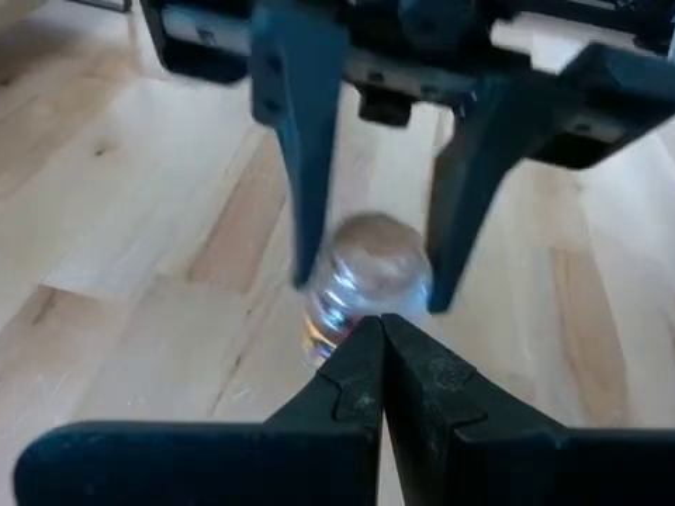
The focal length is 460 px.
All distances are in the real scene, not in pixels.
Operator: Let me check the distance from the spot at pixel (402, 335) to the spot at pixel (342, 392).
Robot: About 2.8 cm.
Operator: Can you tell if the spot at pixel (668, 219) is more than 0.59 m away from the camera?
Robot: no
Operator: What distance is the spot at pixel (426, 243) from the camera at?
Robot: Looks like 15.5 cm.
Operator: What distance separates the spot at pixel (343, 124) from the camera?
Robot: About 31.4 cm from the camera.
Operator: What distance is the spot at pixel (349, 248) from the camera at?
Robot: About 14.4 cm.
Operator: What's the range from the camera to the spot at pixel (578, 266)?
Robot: Maybe 25.2 cm.
